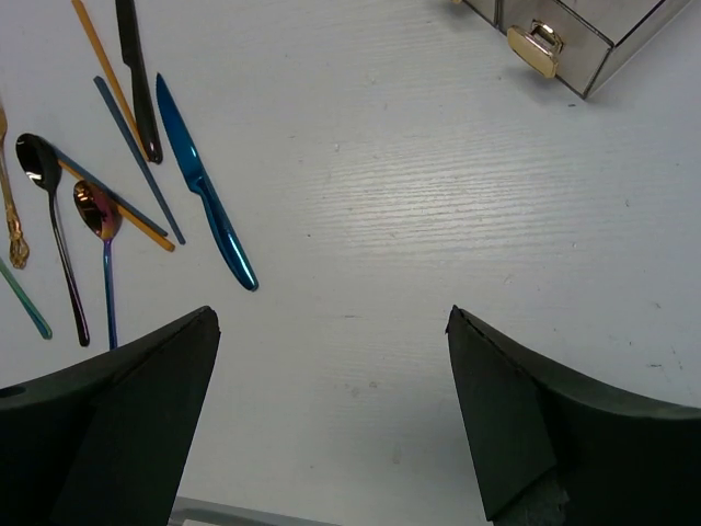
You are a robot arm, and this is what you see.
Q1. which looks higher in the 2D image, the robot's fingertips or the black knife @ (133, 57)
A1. the black knife @ (133, 57)

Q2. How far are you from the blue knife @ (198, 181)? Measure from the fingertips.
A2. 10.3 in

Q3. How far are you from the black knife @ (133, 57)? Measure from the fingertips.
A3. 14.6 in

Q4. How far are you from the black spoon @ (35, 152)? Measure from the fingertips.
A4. 15.8 in

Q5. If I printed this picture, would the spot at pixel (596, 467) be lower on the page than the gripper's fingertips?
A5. yes

